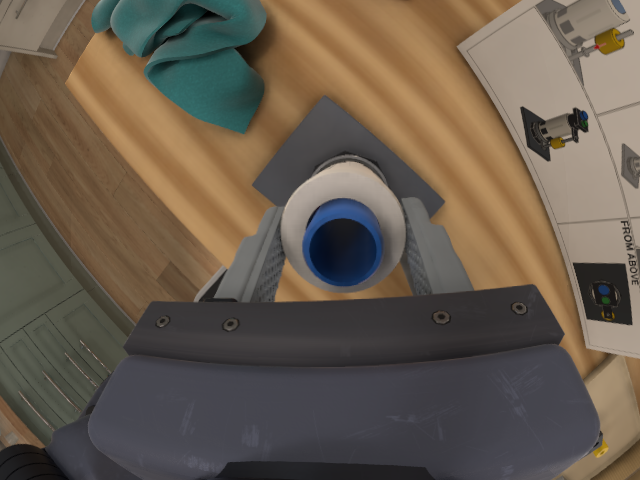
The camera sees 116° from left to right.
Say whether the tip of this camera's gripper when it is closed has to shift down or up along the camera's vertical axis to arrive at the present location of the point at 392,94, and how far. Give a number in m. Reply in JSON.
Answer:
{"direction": "up", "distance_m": 0.126}

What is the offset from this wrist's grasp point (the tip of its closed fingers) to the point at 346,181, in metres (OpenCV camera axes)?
(-0.001, -0.014, -0.030)

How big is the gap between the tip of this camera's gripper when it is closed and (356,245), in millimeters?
16

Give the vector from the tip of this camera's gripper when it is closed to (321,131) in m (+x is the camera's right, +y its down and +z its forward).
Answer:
(-0.011, -0.087, 0.112)

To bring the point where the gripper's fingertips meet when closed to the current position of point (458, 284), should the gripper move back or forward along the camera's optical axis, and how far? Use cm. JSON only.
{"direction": "back", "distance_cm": 6.9}

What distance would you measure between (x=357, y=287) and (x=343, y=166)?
6.5cm

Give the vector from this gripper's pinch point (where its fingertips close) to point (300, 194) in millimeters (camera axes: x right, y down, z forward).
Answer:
(-21, -9, -26)

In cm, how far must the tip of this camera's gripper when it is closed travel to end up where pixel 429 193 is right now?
15.0

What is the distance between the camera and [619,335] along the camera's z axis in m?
0.25

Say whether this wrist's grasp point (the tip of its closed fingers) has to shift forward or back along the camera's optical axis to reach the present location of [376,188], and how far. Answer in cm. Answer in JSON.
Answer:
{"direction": "back", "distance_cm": 3.0}

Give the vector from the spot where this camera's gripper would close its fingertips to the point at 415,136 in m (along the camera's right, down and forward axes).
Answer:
(0.078, -0.087, 0.117)

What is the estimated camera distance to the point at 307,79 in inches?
10.83

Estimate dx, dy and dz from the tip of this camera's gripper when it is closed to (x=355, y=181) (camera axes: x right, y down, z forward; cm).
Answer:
(0.3, -1.4, -3.0)

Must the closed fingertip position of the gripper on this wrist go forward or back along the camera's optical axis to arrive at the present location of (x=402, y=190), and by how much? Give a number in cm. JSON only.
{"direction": "forward", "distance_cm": 11.9}

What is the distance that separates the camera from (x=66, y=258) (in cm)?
124.8

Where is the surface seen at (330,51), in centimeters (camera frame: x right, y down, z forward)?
(1.0, -17.9, 26.5)

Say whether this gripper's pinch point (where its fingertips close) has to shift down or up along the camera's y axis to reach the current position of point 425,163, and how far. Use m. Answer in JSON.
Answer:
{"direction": "up", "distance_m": 0.062}

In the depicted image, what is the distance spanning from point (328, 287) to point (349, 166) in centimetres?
6.6

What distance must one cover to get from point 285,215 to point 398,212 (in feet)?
0.16

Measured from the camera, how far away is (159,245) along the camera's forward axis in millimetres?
1235
